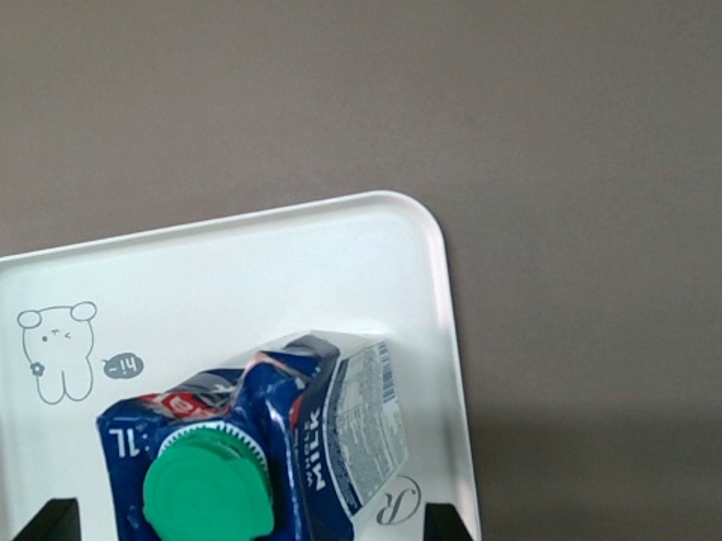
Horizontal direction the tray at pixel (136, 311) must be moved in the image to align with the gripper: right.
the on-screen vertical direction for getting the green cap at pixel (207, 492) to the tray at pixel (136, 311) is up
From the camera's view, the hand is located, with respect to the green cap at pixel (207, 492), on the right.
